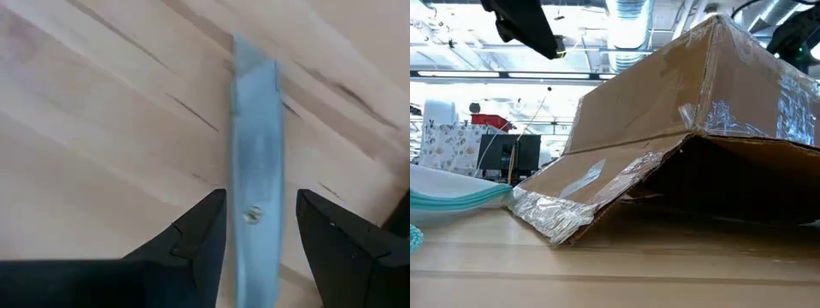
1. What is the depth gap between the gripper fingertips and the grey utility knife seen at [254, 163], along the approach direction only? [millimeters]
44
